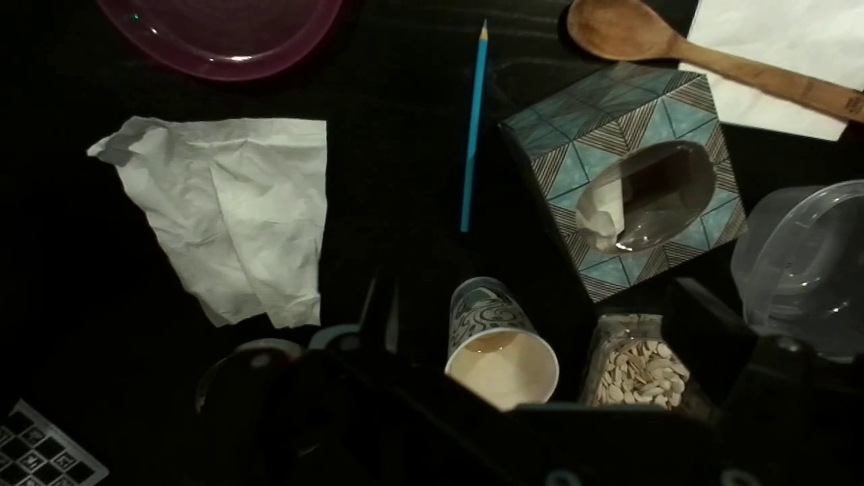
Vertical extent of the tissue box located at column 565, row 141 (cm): 13.4
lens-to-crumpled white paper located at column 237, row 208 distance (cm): 41.8
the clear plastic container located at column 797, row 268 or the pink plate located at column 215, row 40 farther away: clear plastic container
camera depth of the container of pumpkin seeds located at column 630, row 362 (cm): 48.3
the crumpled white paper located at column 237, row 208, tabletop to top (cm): 2.5
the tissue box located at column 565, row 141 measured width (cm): 11.4
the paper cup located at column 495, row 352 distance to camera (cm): 43.9
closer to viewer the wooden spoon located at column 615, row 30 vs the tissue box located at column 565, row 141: tissue box
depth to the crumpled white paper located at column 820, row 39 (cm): 40.4
